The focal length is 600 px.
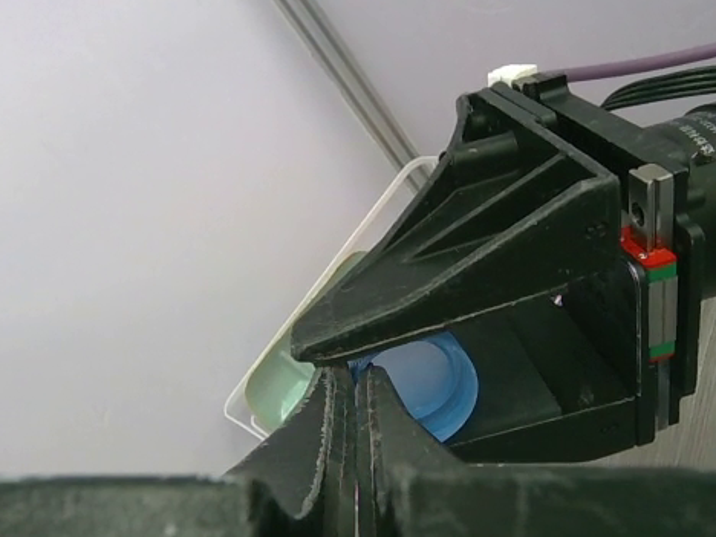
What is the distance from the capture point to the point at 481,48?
2.289 feet

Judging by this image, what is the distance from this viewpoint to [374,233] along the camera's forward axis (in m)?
0.83

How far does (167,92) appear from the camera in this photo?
2.171 ft

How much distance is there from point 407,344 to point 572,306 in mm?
63

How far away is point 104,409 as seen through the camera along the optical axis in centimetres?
60.4

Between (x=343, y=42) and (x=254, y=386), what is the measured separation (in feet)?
1.50

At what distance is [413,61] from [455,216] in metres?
0.65

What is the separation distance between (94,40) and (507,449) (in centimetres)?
61.2

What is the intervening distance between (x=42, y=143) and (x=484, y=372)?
21.56 inches

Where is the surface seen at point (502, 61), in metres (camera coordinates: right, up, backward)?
(0.166, 0.236, -0.698)

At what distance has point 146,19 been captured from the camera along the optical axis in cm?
64.8

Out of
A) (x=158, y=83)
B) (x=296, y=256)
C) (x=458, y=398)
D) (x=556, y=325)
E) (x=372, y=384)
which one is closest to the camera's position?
(x=372, y=384)

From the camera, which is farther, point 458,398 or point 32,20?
point 32,20

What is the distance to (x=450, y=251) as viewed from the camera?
15.1cm

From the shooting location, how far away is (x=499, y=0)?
25.24 inches

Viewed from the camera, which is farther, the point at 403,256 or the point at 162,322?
the point at 162,322

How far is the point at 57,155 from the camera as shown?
58.6 centimetres

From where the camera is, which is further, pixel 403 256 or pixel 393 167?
pixel 393 167

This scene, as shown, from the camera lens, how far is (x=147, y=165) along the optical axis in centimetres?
64.5

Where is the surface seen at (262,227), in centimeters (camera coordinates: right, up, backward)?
(-11.6, 5.0, -74.1)

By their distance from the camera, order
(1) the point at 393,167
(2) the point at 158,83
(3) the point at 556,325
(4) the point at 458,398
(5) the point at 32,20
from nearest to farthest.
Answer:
(4) the point at 458,398
(3) the point at 556,325
(5) the point at 32,20
(2) the point at 158,83
(1) the point at 393,167

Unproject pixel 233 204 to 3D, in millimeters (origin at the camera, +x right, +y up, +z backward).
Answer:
(-146, 75, -713)

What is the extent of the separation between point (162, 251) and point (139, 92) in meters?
0.17
